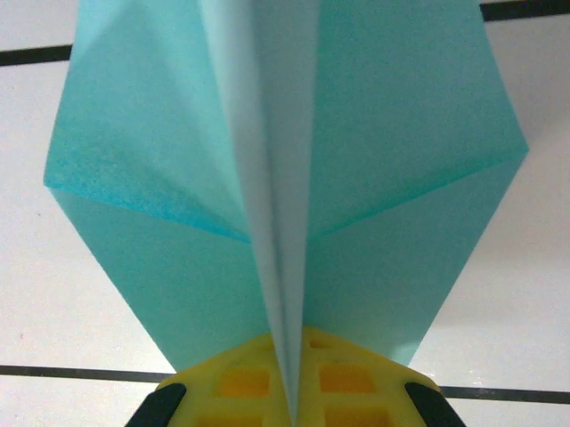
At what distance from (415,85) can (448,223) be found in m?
0.031

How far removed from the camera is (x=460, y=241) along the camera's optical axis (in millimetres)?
83

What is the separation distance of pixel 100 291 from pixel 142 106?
66 mm

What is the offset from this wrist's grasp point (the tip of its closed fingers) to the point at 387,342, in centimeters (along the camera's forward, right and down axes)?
(0.2, 2.6, -0.1)

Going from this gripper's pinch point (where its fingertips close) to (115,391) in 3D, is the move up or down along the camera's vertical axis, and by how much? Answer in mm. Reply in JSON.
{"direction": "down", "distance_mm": 25}

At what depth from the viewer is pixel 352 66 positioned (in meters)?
0.071

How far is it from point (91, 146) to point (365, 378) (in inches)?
2.85

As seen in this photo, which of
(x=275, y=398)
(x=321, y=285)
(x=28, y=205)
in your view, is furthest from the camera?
(x=28, y=205)

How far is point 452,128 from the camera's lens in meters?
0.074

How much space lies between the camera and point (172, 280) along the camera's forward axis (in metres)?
0.080

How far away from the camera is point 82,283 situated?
0.110 m

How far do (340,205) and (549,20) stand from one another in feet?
0.205

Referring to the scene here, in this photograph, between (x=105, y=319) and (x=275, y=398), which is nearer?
(x=275, y=398)

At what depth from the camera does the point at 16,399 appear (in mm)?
126

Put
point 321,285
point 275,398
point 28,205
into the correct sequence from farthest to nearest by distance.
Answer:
1. point 28,205
2. point 321,285
3. point 275,398

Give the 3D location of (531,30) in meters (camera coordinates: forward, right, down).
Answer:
(0.078, 0.055, -0.042)

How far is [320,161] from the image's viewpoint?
0.238ft

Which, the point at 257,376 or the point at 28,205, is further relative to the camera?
the point at 28,205

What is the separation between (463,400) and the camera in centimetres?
10.2

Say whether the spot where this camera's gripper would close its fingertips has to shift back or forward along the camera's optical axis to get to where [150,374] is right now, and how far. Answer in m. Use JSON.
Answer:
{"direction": "forward", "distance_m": 0.022}

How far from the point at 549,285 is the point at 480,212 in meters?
0.032

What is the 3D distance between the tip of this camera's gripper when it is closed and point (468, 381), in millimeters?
53

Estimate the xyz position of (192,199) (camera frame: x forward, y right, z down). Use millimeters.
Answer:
(72, -19, -4)

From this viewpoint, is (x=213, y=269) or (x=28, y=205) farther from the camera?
(x=28, y=205)

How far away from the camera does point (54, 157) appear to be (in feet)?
0.233

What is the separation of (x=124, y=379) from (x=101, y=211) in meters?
0.073

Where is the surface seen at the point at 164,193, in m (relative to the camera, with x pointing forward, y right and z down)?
(0.072, -0.025, -0.005)
